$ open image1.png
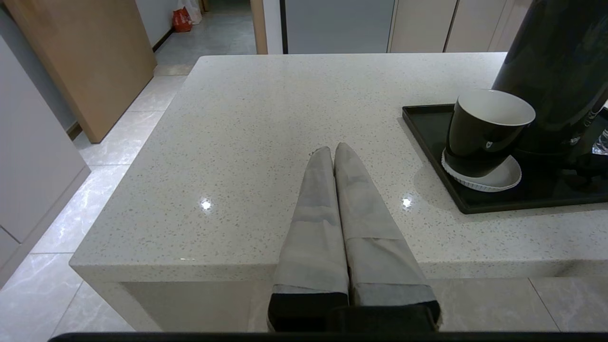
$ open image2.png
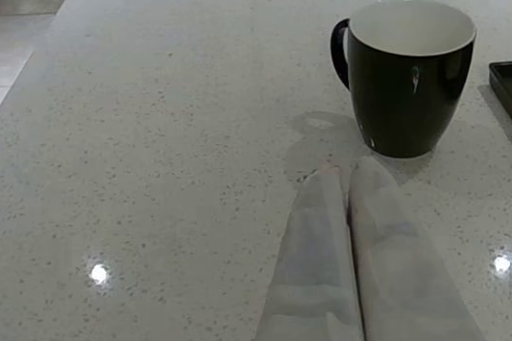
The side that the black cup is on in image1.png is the right.
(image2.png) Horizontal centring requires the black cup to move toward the left.
